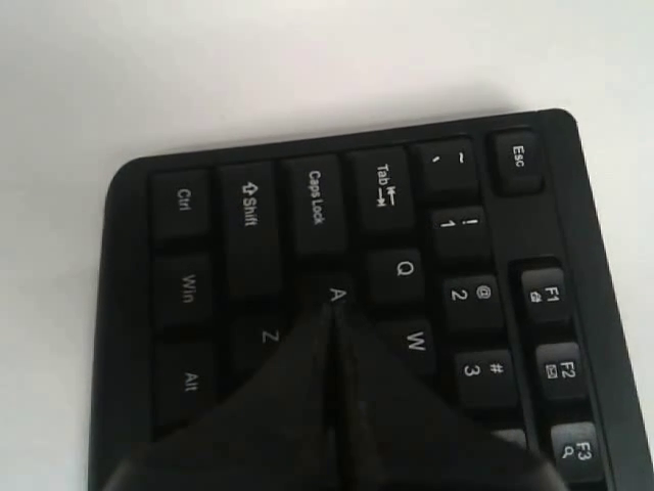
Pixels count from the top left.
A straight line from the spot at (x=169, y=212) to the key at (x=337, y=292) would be 2.1 in long.
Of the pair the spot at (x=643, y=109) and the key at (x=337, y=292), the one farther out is the spot at (x=643, y=109).
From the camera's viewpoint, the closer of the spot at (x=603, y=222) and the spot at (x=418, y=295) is the spot at (x=418, y=295).
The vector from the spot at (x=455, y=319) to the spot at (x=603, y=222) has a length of 2.5 in.
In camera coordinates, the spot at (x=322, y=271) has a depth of 5.4 in.
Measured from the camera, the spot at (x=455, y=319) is 5.2 in away.
